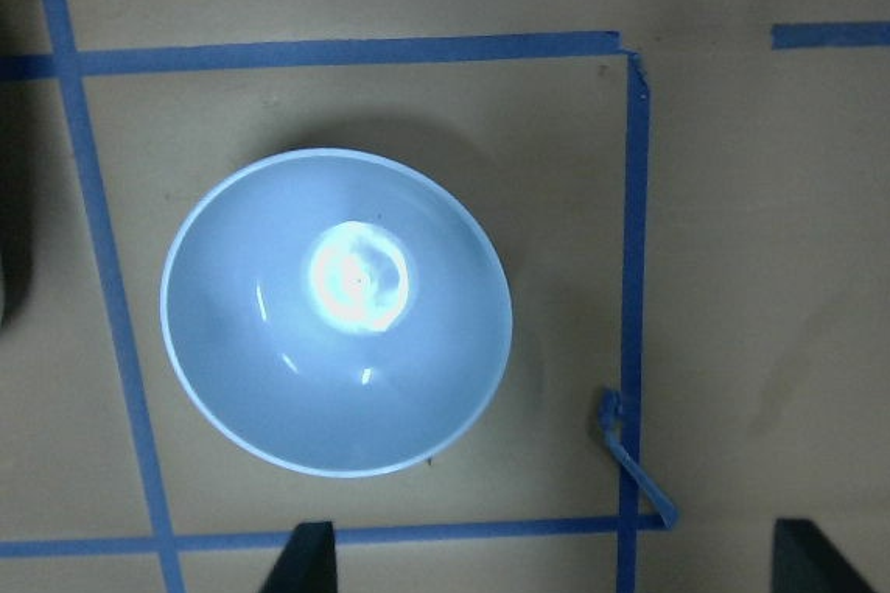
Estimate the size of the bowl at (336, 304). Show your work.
Physical size: about 13.6 cm
Edges: (161, 313), (511, 313)
Apparent size = 511 - 161 = 350 px
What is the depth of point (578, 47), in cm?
30.2
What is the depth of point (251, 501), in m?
0.366
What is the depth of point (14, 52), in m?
0.296
